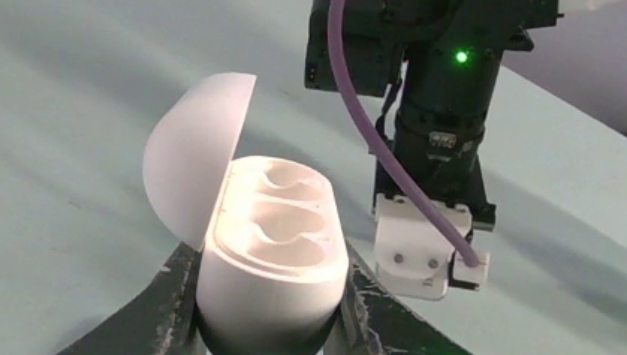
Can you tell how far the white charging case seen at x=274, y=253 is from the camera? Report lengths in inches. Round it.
4 in
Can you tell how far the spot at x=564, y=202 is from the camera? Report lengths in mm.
680 mm
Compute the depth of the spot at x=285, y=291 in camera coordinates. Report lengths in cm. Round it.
10 cm
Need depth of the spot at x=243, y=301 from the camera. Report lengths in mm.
99 mm
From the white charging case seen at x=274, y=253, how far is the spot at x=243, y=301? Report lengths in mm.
9 mm
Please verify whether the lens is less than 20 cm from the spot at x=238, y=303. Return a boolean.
true
